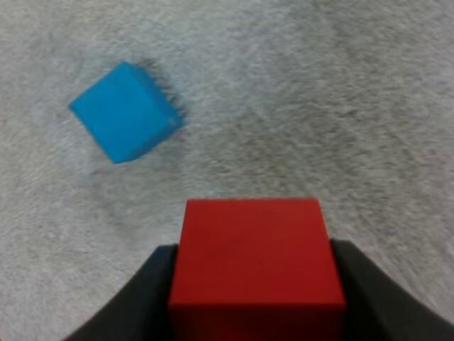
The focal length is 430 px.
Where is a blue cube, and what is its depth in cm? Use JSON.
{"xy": [125, 111], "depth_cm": 21.9}
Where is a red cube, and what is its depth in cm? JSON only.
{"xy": [257, 259], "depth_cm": 10.9}
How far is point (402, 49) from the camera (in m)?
0.239
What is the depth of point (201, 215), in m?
0.122
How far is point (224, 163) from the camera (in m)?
0.253
